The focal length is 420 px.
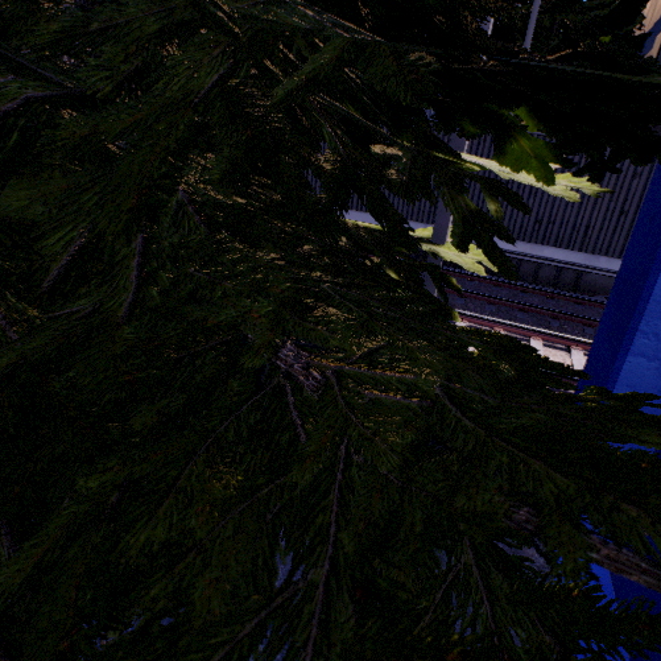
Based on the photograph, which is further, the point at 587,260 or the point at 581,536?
the point at 587,260

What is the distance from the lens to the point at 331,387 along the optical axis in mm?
1100

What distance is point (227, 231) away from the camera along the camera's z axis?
77.0 inches

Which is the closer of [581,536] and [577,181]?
[581,536]

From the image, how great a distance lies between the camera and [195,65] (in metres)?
1.19

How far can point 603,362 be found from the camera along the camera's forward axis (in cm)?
361

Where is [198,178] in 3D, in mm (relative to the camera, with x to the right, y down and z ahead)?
(-714, -837, 2380)

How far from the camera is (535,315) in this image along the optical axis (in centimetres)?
1015

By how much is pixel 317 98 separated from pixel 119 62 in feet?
6.04

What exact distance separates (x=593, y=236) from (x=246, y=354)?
1034cm

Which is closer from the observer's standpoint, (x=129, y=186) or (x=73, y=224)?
(x=129, y=186)

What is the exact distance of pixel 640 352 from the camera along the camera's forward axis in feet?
10.4

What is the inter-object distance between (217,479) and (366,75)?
1001 mm

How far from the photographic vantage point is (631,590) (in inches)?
125

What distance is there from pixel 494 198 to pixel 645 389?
2041 mm

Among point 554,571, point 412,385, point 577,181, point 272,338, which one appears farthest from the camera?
point 577,181

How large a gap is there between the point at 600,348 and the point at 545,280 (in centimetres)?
669

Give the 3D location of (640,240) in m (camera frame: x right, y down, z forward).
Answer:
(2.67, -0.77, 3.41)

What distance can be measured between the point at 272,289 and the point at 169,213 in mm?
770

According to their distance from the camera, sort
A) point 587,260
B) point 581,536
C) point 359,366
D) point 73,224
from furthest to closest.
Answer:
point 587,260
point 73,224
point 359,366
point 581,536

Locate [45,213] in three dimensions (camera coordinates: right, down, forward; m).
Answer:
(-1.04, -0.44, 1.65)

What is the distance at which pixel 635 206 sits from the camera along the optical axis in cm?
864

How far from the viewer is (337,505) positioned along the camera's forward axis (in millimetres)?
814
